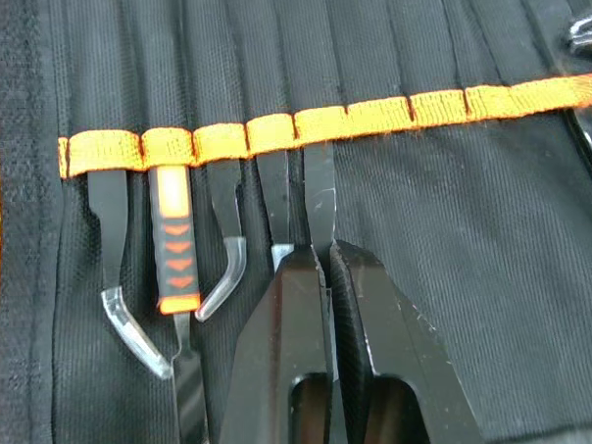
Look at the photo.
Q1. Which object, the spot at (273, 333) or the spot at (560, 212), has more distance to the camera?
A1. the spot at (560, 212)

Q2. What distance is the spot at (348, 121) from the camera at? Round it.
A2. 11 cm

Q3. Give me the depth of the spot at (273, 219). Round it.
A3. 10 cm

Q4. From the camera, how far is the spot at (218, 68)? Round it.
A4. 11 cm

